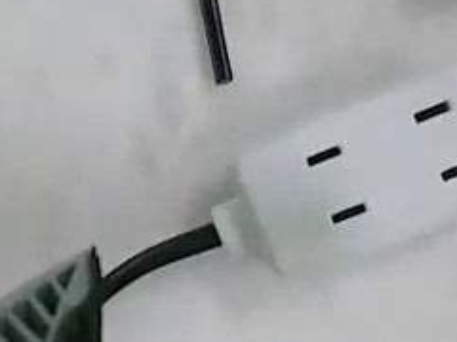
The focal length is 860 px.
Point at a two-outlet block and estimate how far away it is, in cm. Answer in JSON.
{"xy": [374, 171], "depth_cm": 16.2}
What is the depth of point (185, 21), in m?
0.189
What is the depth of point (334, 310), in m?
0.178
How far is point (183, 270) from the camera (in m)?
0.184
